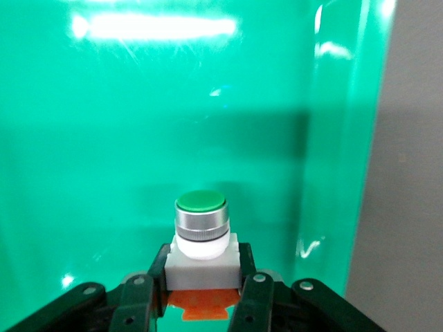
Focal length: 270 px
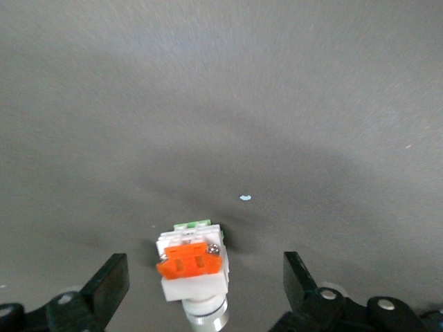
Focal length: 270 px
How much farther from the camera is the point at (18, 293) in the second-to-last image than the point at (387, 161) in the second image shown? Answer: 2.0 inches.
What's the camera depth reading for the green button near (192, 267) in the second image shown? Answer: 5.8 inches.
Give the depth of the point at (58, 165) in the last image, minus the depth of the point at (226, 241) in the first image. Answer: 1.1 inches.
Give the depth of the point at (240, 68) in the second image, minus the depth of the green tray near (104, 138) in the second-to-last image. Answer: -0.9 inches.
